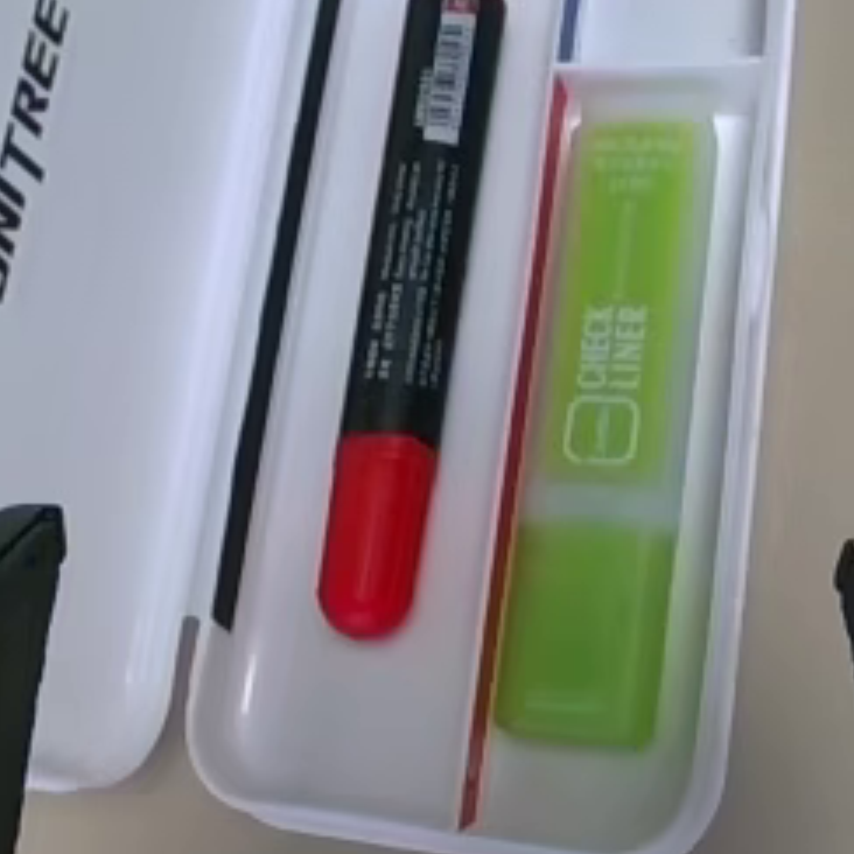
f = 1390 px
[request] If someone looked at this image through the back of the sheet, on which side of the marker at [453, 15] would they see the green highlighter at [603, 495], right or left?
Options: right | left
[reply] left
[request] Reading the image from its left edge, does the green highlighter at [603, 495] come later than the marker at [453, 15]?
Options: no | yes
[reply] yes
